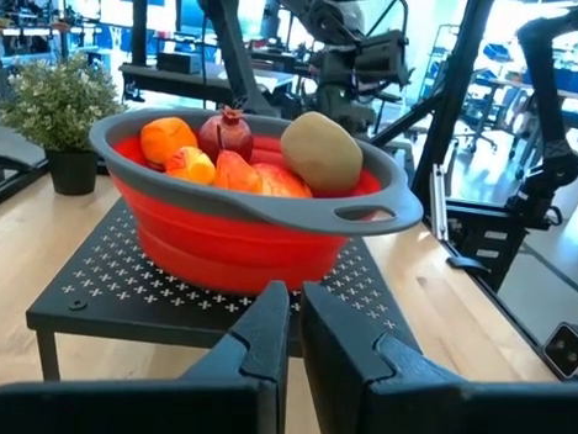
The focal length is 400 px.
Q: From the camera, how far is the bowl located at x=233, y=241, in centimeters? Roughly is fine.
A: 20
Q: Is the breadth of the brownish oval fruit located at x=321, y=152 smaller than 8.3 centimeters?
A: yes
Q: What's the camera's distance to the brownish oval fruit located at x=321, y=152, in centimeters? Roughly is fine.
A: 29
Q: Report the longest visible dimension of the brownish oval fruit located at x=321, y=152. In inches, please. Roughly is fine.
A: 3
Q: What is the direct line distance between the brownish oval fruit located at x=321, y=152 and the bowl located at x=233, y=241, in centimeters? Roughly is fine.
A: 12
